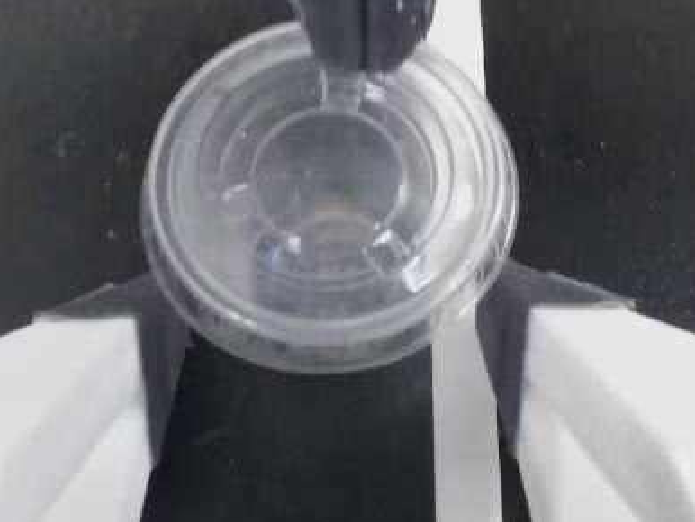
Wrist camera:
Q1. Camera-to-pixel [681, 197] range, in m?
A1. 0.16 m.

Q2. What's the camera's distance to pixel [83, 53], in m?
A2. 0.18 m.

Q3. Pixel [629, 146] — depth, in m?
A3. 0.17 m.

Q4. Tell me how far into the scene pixel [641, 54] sits, measured from the camera. (Unit: m)
A4. 0.17 m.

Q5. Please give distance of pixel [114, 112] from pixel [641, 54]. (Unit: m)
A5. 0.08 m.

Q6. Find the distance between pixel [200, 447] and the camera. (Unit: m)
A6. 0.16 m.

Q7. How far is pixel [629, 146] away from pixel [200, 447], in m?
A7. 0.08 m.

Q8. Depth reading at pixel [580, 204], in m?
A8. 0.17 m.

